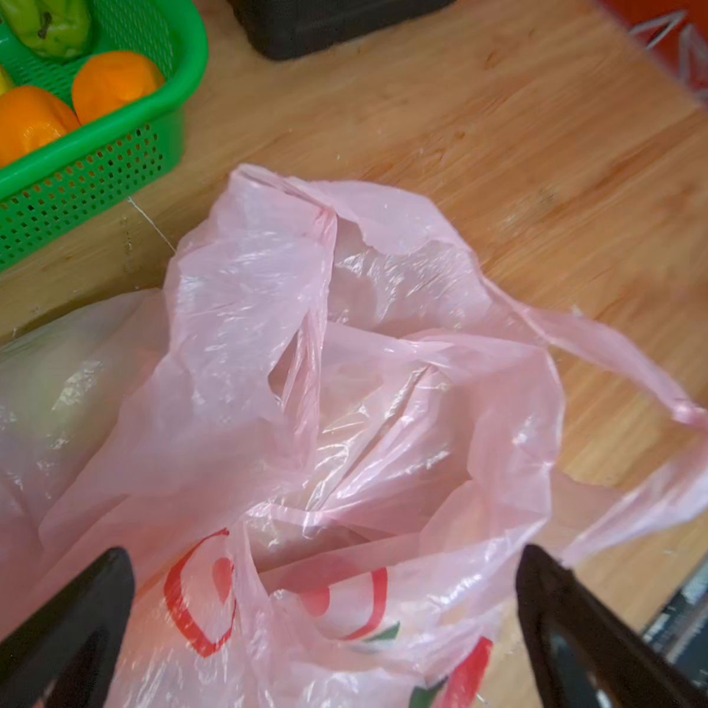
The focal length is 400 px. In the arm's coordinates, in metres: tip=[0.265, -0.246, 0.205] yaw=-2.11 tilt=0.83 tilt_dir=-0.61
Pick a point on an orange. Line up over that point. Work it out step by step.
Orange: at (120, 77)
Going straight down, the gripper lands at: (295, 525)
Gap right in the picture ≈ -0.130 m
Gap up in the picture ≈ 0.280 m
Picture right, in the arm's axes = (cos(yaw), sin(yaw)) = (cos(-2.11), sin(-2.11)) = (-0.513, -0.858)
Picture up, in the arm's axes = (-sin(yaw), cos(yaw)) = (0.858, -0.513)
Move = gap right * picture right + gap up * picture up = -0.130 * (-0.513, -0.858) + 0.280 * (0.858, -0.513) = (0.307, -0.032) m
Goal = tip + move = (0.265, -0.246) + (0.307, -0.032) = (0.572, -0.278) m
Distance to move = sqrt(0.307^2 + (-0.032)^2) = 0.309 m
Lined up to begin with (within 0.02 m)? 0.309 >= 0.02, so no
